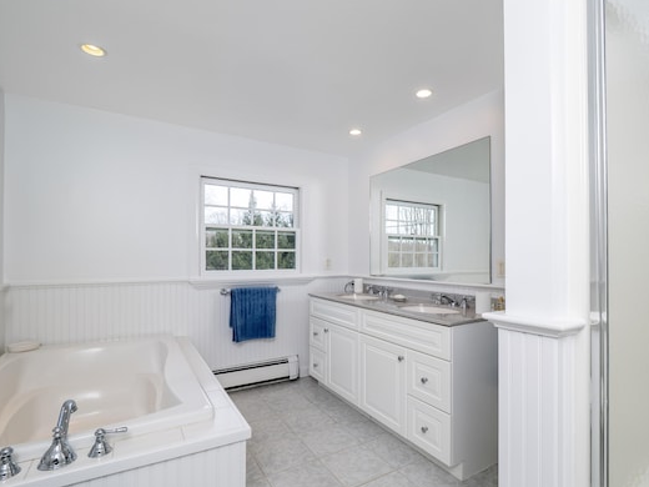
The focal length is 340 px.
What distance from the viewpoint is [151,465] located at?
3.97ft

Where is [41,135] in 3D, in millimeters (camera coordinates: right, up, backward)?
(-1987, 759, -2606)

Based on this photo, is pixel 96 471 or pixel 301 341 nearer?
pixel 96 471

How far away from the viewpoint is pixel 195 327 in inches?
119

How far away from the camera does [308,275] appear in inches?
138

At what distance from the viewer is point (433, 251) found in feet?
8.96

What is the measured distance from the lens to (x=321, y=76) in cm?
212

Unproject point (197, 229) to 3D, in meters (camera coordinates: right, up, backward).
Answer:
(-1.08, 0.12, -3.07)

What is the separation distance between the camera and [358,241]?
11.8 ft

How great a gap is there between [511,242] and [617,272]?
0.87ft

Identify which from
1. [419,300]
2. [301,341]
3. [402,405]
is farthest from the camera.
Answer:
[301,341]

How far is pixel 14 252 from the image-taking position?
2.51m

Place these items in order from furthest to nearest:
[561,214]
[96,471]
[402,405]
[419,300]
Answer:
1. [419,300]
2. [402,405]
3. [96,471]
4. [561,214]

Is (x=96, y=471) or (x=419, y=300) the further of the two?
(x=419, y=300)

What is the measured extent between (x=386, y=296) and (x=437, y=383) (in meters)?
1.22

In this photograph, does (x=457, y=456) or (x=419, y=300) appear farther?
(x=419, y=300)

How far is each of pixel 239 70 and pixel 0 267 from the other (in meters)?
2.05

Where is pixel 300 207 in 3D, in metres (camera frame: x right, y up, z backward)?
(-0.23, 0.36, -3.58)

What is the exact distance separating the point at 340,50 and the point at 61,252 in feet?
7.88

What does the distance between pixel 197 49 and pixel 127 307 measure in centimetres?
198

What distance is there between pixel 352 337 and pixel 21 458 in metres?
1.88

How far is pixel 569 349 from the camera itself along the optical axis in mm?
851

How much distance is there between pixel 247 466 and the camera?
199 centimetres
